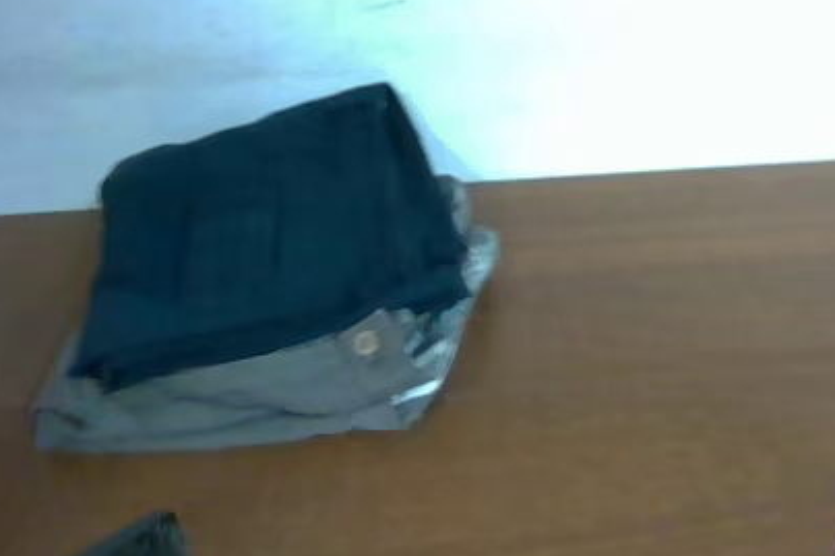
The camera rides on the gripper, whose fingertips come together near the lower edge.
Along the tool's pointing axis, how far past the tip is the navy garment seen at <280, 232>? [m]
I'd say 0.379 m.
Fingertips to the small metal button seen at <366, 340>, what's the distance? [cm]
The gap is 32.7 cm.
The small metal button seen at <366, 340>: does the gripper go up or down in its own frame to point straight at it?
You'd move down.
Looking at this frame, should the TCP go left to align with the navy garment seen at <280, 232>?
yes
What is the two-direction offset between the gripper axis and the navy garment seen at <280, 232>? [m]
Move 0.170 m left and 0.090 m down.
